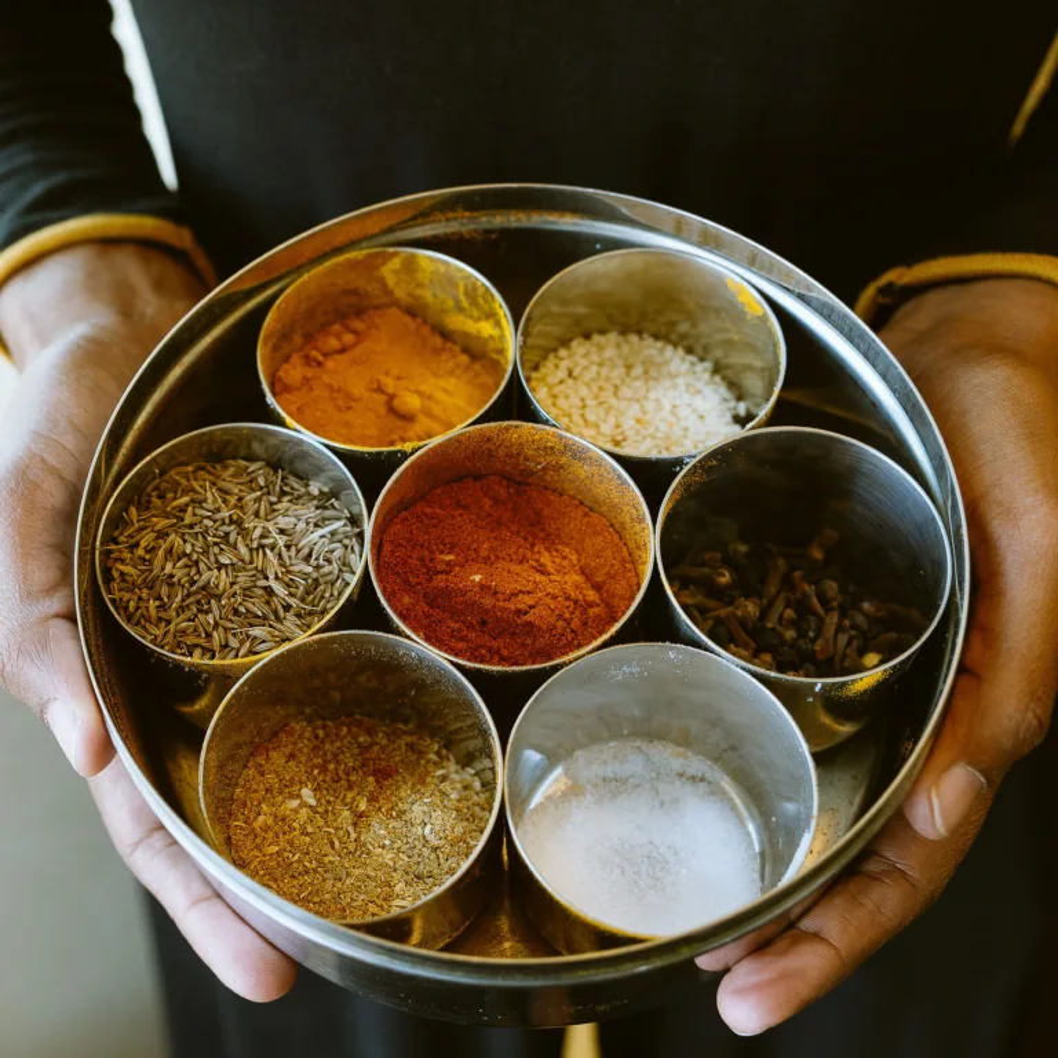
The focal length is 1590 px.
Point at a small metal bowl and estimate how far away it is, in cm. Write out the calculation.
Position in the image: (803, 502)
Opposite edges: (732, 438), (903, 670)
Apparent size = sqrt((903 - 732)**2 + (670 - 438)**2) = 288 px
Real size ~ 6.3 cm
Distance = focal length * real size / apparent size = 1590 * 6.3 / 288 = 34.8 cm
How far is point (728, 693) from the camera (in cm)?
32.0
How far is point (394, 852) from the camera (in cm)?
31.7
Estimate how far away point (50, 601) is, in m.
0.317
